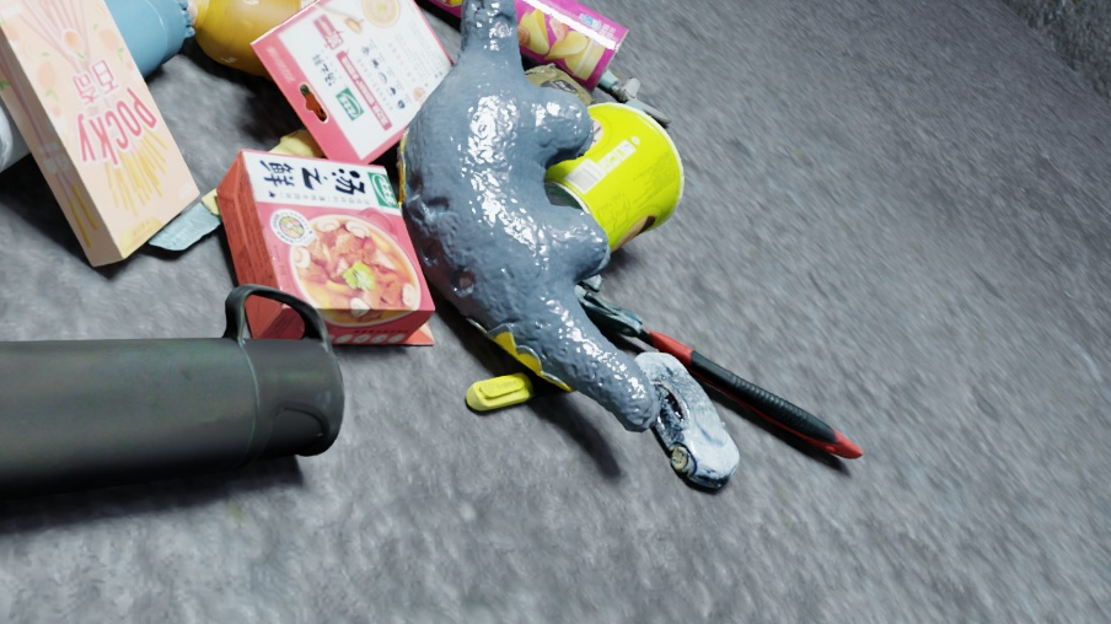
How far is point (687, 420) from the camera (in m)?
0.748
